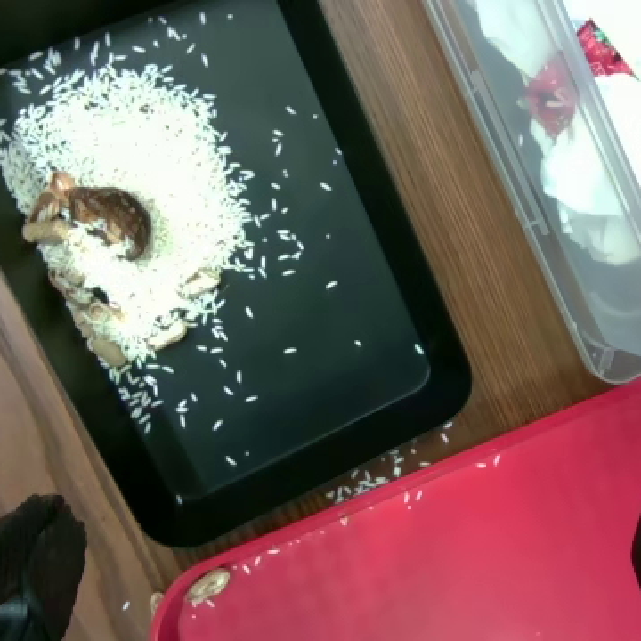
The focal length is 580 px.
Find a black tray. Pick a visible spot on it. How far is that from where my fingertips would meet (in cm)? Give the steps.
Where the fingertips would meet: at (352, 526), depth ≈ 9.5 cm
Black tray: at (351, 399), depth ≈ 34.0 cm
Ahead = object depth − fingertip depth = 34.0 − 9.5 = 24.5 cm
Right of the fingertips ≈ -0.3 cm
Down from the fingertips ≈ 1.2 cm
Total distance = √(ahead² + right² + down²) = √(24.5² + (-0.3)² + 1.2²) = 24.5 cm
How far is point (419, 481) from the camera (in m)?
0.347
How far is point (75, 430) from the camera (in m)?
0.312
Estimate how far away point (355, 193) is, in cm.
32.9
